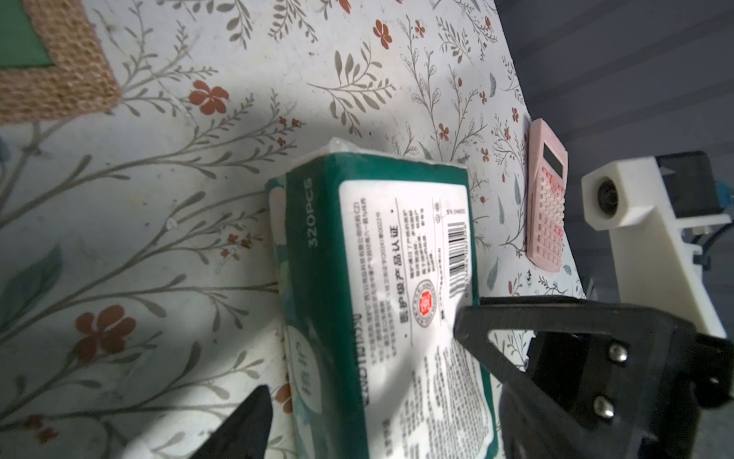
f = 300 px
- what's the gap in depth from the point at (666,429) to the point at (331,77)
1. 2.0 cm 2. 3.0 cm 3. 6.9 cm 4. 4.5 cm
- 3. 6.9 cm
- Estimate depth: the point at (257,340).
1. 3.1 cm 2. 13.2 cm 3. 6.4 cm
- 2. 13.2 cm
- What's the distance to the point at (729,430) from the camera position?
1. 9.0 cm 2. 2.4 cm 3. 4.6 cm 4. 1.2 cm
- 1. 9.0 cm
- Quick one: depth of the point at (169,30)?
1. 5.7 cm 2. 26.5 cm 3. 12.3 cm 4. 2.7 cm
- 3. 12.3 cm
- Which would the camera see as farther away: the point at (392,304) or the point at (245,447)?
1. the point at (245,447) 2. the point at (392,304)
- 2. the point at (392,304)
